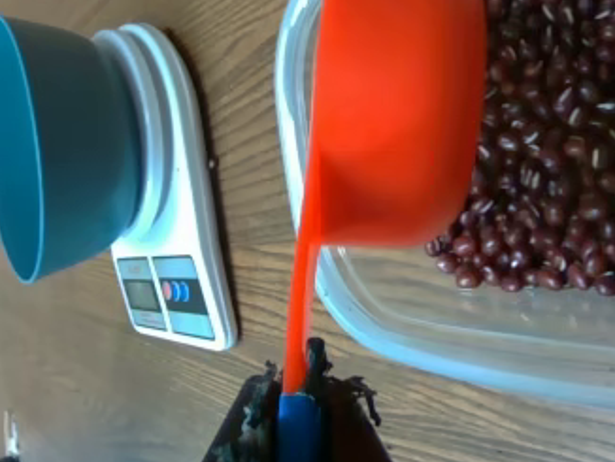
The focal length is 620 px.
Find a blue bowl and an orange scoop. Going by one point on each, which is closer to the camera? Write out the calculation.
Blue bowl: pixel (53, 97), depth: about 32.4 cm
Orange scoop: pixel (402, 36), depth: about 10.6 cm
Comparison: 10.6 < 32.4
Answer: orange scoop
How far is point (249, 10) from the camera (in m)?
0.335
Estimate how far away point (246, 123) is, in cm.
34.8
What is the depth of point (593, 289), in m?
0.162
